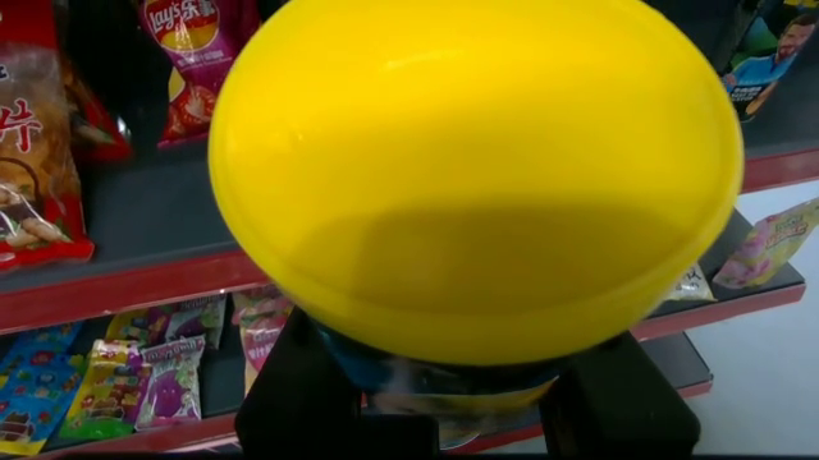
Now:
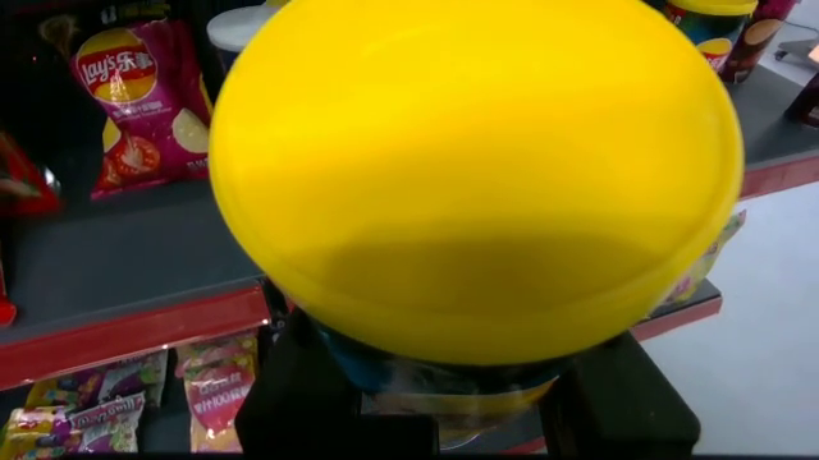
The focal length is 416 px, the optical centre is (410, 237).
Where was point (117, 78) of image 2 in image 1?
[181, 26]
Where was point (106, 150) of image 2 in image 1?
[172, 99]
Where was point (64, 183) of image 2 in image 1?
[134, 131]
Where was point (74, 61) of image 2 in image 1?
[143, 10]
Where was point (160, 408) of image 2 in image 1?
[218, 351]
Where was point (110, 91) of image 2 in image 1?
[175, 39]
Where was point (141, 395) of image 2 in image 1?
[202, 337]
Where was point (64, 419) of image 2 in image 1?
[137, 353]
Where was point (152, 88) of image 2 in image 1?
[214, 37]
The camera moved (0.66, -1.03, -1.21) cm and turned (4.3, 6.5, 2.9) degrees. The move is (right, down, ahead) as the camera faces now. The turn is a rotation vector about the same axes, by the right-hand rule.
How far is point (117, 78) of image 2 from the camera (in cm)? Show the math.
In image 1: (181, 26)
Lens distortion: small
With the camera's turn undone = (181, 26) rotated by (-4.3, -6.5, -2.9) degrees = (114, 63)
Parallax in y = 63 − 78 = -15 px
Pixels from centre = 63 − 237 = -174 px
Depth = (focal length × move down − pixels from centre × move ahead) / parallax = (416 × (-1.03) − (-174) × (-1.21)) / (-15) = (-428.48 − 210.54) / (-15) = -639.02 / (-15) = 42.6 cm
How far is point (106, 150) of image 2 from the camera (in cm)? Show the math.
In image 1: (172, 99)
Lens distortion: small
With the camera's turn undone = (172, 99) rotated by (-4.3, -6.5, -2.9) degrees = (104, 138)
Parallax in y = 138 − 150 = -12 px
Pixels from centre = 138 − 237 = -99 px
Depth = (focal length × move down − pixels from centre × move ahead) / parallax = (416 × (-1.03) − (-99) × (-1.21)) / (-12) = (-428.48 − 119.79) / (-12) = -548.27 / (-12) = 45.7 cm
